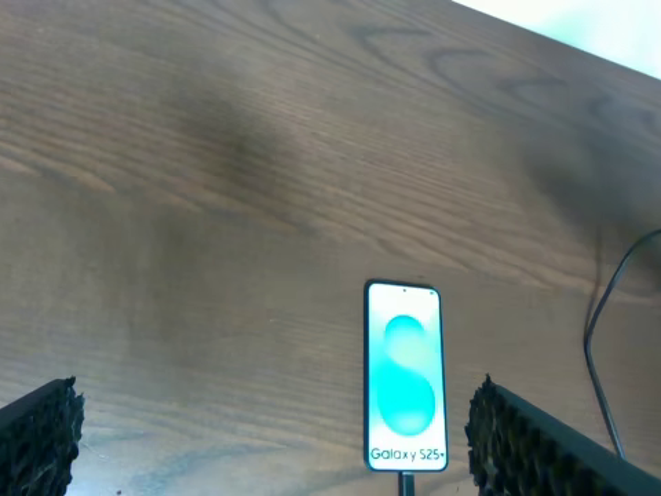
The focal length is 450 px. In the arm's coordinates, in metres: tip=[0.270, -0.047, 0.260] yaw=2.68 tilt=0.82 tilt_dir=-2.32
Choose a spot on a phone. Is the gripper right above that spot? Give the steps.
Phone: at (405, 386)
Spot straight below the gripper: (173, 398)
Offset right in the image ≈ 0.195 m
Offset up in the image ≈ 0.011 m
Image right, in the arm's axes = (cos(yaw), sin(yaw)) = (cos(2.68), sin(2.68)) = (-0.895, 0.445)
Image up, in the arm's axes = (-sin(yaw), cos(yaw)) = (-0.445, -0.895)
Move = offset right * image right + offset up * image up = 0.195 * (-0.895, 0.445) + 0.011 * (-0.445, -0.895) = (-0.179, 0.077) m
Goal = tip + move = (0.270, -0.047) + (-0.179, 0.077) = (0.091, 0.030) m
Length of the move = sqrt((-0.179)^2 + 0.077^2) = 0.195 m
Lined up (within 0.02 m)? 0.195 >= 0.02, so no
